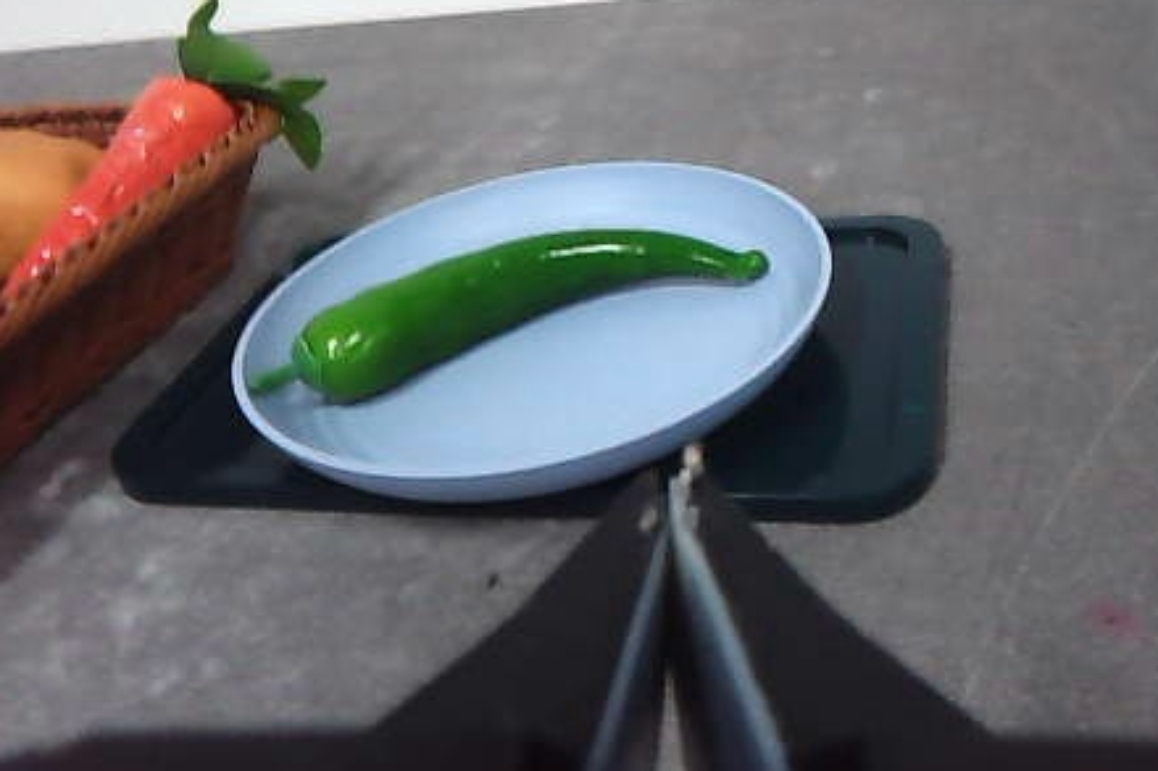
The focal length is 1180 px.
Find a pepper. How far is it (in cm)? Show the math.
Location: (517, 298)
Edges: (259, 375), (693, 239)
Size in pixels = sqrt((693 - 259)^2 + (375 - 239)^2) = 455 px
True size ≈ 15.5 cm
Distance from the camera = focal length * true size / size in pixels = 1180 * 15.5 / 455 = 40.2 cm
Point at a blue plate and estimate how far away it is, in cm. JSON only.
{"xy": [601, 414], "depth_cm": 37.3}
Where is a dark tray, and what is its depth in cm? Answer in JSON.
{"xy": [875, 385], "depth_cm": 36.8}
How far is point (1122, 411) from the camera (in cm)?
34.5
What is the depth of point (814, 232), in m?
0.401
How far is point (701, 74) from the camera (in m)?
0.633
